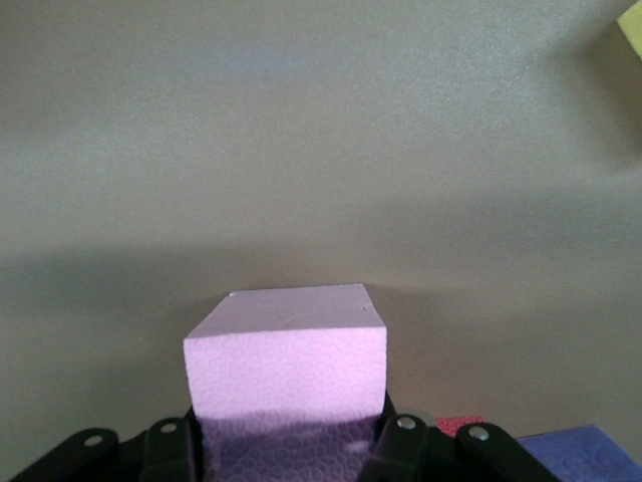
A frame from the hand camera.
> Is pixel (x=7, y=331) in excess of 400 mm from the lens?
No
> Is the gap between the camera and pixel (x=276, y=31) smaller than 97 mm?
No
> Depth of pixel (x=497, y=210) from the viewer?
I'd estimate 174 mm.
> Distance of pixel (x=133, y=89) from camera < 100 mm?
No
